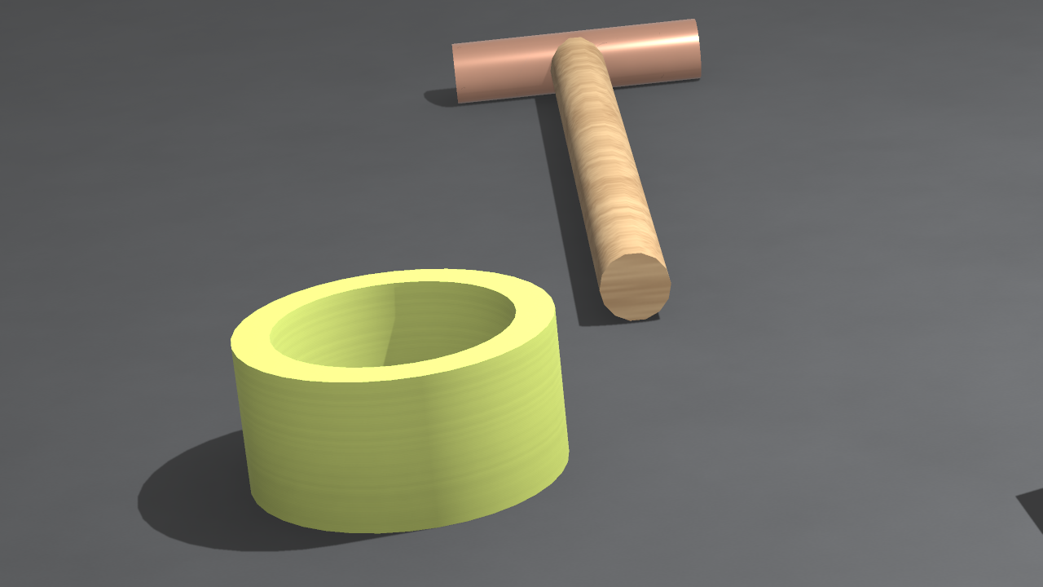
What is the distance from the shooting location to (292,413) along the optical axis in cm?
85.0

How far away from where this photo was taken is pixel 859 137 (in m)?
1.191

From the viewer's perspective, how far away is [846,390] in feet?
3.037

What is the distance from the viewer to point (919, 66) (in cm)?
128.7

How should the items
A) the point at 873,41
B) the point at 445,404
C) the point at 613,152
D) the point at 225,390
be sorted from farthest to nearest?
the point at 873,41 → the point at 613,152 → the point at 225,390 → the point at 445,404

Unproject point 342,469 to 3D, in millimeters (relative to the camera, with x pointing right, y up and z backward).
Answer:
(-53, -52, -848)

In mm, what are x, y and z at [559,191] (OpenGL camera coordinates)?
(15, 41, -1159)

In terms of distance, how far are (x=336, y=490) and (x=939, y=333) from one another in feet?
0.754

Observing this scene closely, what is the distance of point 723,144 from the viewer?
3.938ft

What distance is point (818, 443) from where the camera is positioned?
0.886 m

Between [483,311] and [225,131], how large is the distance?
0.410 metres

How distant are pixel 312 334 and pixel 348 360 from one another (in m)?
0.017

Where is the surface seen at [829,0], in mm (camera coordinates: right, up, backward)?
(152, 144, -1418)

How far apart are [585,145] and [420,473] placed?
313 millimetres

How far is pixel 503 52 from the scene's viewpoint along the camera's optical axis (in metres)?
1.289

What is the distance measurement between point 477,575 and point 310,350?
12.5 centimetres

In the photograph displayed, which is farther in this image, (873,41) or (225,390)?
(873,41)

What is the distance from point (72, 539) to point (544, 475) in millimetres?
144

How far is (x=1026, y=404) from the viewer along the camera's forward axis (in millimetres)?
899

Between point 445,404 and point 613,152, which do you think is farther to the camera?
point 613,152

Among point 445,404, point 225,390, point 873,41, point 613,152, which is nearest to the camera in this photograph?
point 445,404

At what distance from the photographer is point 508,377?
852 mm

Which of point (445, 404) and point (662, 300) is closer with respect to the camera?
point (445, 404)
